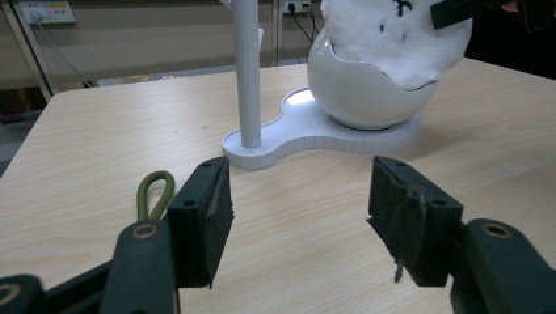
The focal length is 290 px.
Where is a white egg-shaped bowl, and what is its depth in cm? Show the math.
Position in the image: (358, 94)
Edges: (309, 64), (413, 114)
Size in pixels = √((413 − 309)² + (114 − 64)²) = 115 px
Physical size ≈ 11.5 cm
Depth = focal length × physical size / size in pixels = 290 × 11.5 / 115 = 29.0 cm
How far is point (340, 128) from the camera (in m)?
0.310
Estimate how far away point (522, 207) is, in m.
0.233
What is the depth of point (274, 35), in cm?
161.5
